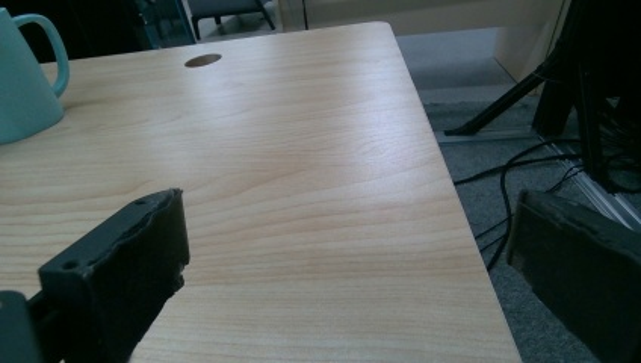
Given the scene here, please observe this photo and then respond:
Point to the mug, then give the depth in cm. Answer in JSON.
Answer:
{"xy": [26, 74], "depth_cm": 30.3}

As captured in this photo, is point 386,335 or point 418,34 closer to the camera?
point 386,335

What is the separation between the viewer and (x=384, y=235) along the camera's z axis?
0.536 feet

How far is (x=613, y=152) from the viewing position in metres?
1.070

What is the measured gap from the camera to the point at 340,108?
277mm

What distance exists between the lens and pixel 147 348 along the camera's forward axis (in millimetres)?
133

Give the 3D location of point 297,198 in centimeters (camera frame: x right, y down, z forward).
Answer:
(-1.3, 1.0, 19.3)

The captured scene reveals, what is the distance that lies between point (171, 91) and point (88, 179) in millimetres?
155

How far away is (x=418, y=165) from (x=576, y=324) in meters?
0.141

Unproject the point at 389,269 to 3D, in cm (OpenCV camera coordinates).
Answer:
(3.1, 4.0, 14.8)

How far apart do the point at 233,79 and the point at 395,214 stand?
267 millimetres

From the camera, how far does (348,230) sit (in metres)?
0.169

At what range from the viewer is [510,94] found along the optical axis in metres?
1.174

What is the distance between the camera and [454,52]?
200.9 cm

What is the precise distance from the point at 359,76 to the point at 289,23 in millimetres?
1276

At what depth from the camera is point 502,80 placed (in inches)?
64.00

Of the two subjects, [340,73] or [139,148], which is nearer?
[139,148]
